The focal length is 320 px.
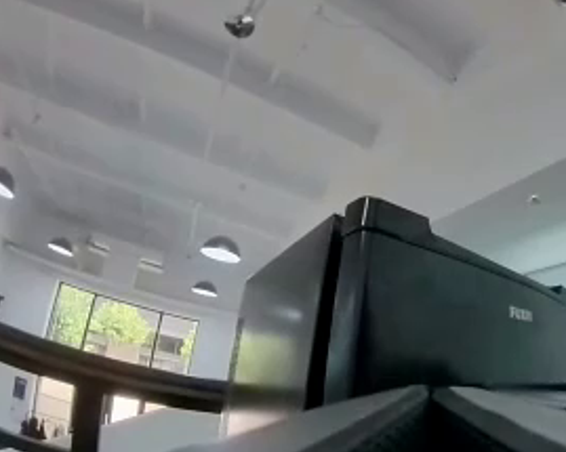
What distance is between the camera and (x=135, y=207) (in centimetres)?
598.6

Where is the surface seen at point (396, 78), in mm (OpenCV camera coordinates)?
(1078, -1580, 3057)

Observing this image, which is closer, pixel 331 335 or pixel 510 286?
pixel 331 335

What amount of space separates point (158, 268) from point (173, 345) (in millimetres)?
1491

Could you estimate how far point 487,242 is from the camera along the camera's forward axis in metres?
3.68

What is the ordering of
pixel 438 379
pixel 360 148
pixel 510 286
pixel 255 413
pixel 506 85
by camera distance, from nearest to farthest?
pixel 438 379, pixel 510 286, pixel 255 413, pixel 506 85, pixel 360 148

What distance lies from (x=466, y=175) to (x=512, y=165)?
45.3cm

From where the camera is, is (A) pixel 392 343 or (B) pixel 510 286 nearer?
(A) pixel 392 343

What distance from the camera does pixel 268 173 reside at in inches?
198.33

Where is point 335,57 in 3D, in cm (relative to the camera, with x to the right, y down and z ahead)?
(42.8, -173.1, 311.5)

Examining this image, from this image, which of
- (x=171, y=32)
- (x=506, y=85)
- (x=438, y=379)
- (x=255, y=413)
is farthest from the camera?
(x=171, y=32)

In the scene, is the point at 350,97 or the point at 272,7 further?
the point at 350,97

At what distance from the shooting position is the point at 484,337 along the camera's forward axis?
0.25 meters

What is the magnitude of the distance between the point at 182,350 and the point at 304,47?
561.9 cm

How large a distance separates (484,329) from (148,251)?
7095 millimetres

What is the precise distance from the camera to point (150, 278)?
21.934 feet

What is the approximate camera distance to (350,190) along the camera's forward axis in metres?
4.29

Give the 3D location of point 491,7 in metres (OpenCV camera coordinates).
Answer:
(1.514, -1.901, 1.952)

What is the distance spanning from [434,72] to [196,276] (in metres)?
5.88

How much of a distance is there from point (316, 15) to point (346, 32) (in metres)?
0.32

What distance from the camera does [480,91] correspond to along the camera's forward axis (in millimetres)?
2225

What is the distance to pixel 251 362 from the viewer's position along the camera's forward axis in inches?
16.98

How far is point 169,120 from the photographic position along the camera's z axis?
4479mm
